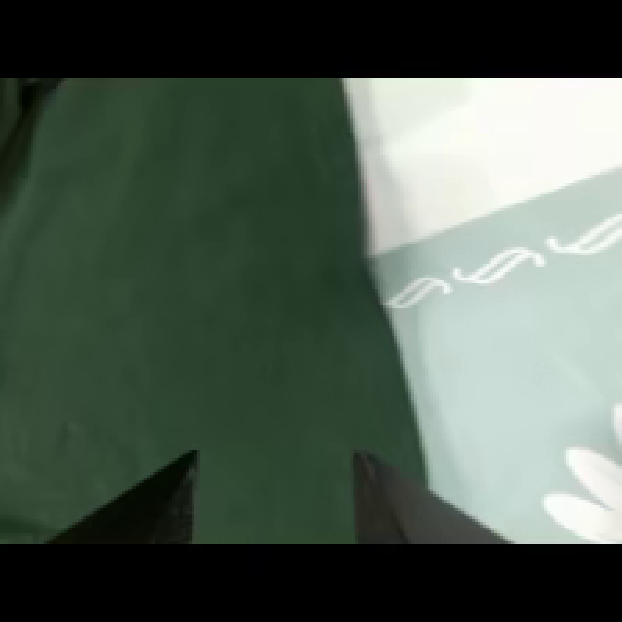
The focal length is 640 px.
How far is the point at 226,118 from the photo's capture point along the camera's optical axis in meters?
0.29

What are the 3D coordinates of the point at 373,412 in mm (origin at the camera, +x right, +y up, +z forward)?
(44, -28, 271)

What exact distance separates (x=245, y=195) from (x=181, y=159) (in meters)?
0.04

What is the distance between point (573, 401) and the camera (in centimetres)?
22.1

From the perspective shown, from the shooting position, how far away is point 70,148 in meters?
0.36

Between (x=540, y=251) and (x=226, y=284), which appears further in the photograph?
(x=226, y=284)

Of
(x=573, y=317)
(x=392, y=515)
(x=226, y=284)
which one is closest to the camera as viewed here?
(x=392, y=515)

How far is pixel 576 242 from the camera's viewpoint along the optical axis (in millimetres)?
213

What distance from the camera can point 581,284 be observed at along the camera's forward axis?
214mm

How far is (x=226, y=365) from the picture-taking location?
31.5 centimetres

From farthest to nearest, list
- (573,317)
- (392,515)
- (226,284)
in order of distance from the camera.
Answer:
(226,284)
(573,317)
(392,515)

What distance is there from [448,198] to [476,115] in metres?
0.03

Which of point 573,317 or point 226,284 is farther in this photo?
point 226,284

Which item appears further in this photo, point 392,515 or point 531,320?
point 531,320

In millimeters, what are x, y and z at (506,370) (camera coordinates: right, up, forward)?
(87, -9, 235)

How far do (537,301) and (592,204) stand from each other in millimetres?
36

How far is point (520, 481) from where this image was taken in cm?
23.9

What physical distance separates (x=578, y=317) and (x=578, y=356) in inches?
0.53

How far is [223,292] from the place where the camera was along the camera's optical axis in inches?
12.10

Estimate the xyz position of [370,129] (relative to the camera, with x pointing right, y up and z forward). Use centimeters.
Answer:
(4.0, 8.6, 25.3)

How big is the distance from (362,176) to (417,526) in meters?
0.16

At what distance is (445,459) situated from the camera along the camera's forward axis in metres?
0.26
